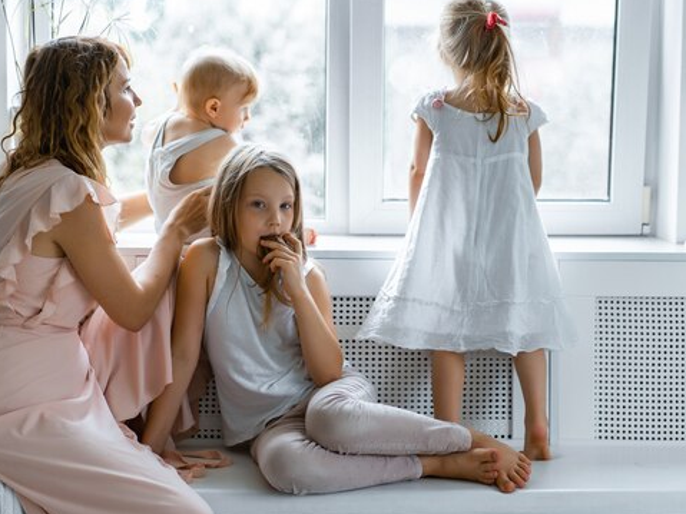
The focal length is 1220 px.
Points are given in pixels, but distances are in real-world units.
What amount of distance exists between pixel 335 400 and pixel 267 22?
1049mm

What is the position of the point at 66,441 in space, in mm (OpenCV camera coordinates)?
(-497, 332, 2188)

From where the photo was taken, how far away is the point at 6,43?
2784mm

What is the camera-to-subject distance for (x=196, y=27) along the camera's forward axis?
2.97 meters

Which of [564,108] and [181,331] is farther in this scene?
[564,108]

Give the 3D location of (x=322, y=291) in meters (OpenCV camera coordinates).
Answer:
(-0.04, 0.07, 2.56)

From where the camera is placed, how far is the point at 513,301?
2.55 meters

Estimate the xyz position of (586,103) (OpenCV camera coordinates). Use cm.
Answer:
(60, -38, 302)

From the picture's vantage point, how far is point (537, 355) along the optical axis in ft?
8.57

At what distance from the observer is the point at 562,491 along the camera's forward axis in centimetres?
235

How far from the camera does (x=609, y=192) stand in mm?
3049

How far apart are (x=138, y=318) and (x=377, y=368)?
628 millimetres

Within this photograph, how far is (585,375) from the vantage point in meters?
2.73

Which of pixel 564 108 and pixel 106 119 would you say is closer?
pixel 106 119

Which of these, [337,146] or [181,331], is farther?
[337,146]

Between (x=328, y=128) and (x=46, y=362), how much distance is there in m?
1.04

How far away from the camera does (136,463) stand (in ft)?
7.24

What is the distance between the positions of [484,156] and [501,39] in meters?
0.25

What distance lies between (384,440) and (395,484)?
0.10 meters

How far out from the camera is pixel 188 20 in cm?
296

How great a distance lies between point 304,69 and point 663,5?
0.89 meters
